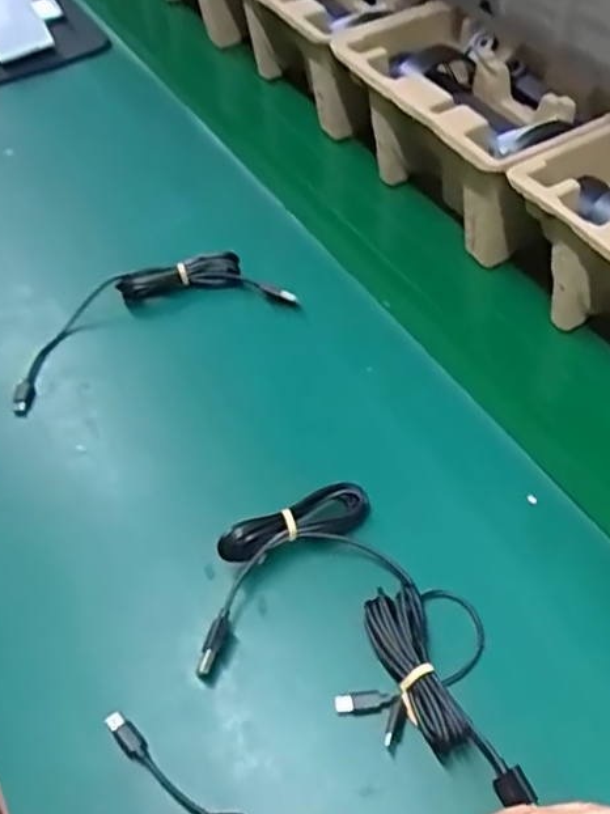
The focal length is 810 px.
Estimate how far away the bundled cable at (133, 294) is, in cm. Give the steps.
Edge pixels: (12, 409), (296, 295)
Actual span ~ 22.8 cm
Span in pixels = sqrt((296 - 12)**2 + (409 - 295)**2) = 306 px
Distance from the camera = focal length * actual span / span in pixels = 810 * 22.8 / 306 = 60.4 cm
